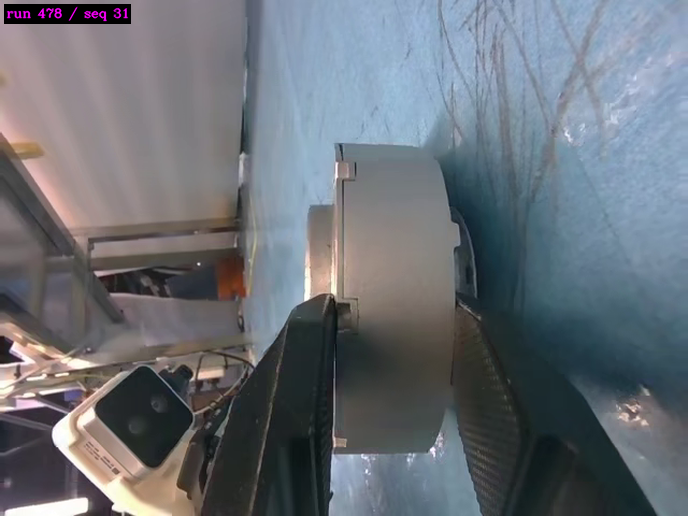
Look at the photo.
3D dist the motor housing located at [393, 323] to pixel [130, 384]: 18.1 centimetres
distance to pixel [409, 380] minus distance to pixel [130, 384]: -12.5 centimetres
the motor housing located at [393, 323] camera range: 8.8 centimetres
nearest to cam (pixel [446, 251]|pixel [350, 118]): pixel [446, 251]
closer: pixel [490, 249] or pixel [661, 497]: pixel [661, 497]
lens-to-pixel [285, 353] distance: 7.4 centimetres
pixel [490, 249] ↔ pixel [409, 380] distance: 4.6 centimetres
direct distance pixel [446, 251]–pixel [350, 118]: 15.1 centimetres
